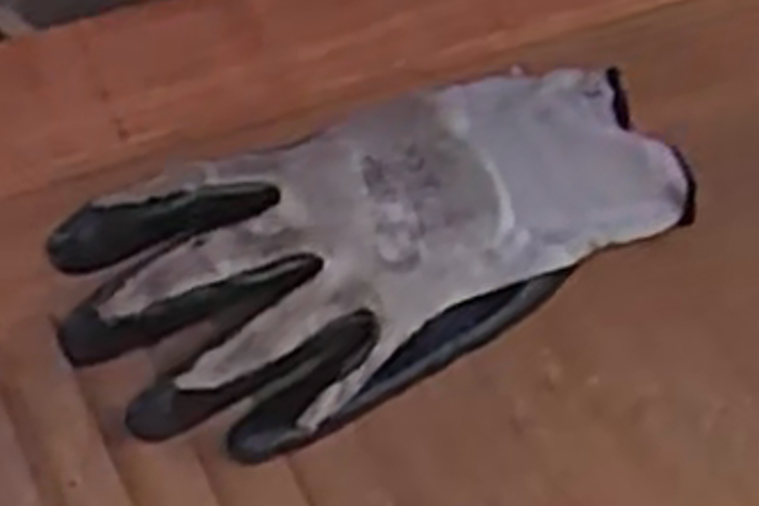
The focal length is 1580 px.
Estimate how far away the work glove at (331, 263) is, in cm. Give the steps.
Endpoints: (74, 365), (662, 141)
True span ≈ 20.7 cm
Apparent span = √((662 - 74)² + (365 - 141)²) = 629 px
Depth = focal length × true span / apparent span = 1580 × 20.7 / 629 = 52.0 cm
